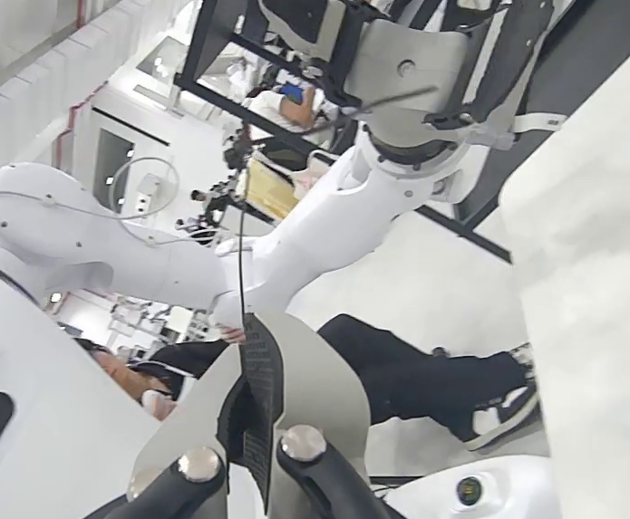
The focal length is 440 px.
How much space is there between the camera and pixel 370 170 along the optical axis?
369mm

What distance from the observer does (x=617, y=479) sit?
0.955 ft

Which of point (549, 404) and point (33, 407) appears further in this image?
point (549, 404)

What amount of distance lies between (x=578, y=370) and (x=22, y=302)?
0.44 metres

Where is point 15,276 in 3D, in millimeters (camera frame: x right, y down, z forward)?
(-277, 15, 373)

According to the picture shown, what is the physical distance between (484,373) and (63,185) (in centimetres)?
93.0

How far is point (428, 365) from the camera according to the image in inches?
41.36

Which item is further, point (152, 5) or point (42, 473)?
point (152, 5)

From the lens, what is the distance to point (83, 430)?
11.86 inches

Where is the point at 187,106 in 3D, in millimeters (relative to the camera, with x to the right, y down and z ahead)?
(-1438, -1676, 4891)

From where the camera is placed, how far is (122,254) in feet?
1.43

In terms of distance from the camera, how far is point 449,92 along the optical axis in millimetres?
241

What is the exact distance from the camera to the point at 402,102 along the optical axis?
10.20 inches

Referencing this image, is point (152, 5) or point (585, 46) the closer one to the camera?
point (585, 46)

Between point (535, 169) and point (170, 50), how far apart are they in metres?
5.46

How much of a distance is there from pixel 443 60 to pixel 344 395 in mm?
205

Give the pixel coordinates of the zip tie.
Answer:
(243, 250)

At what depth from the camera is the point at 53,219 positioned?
384 millimetres
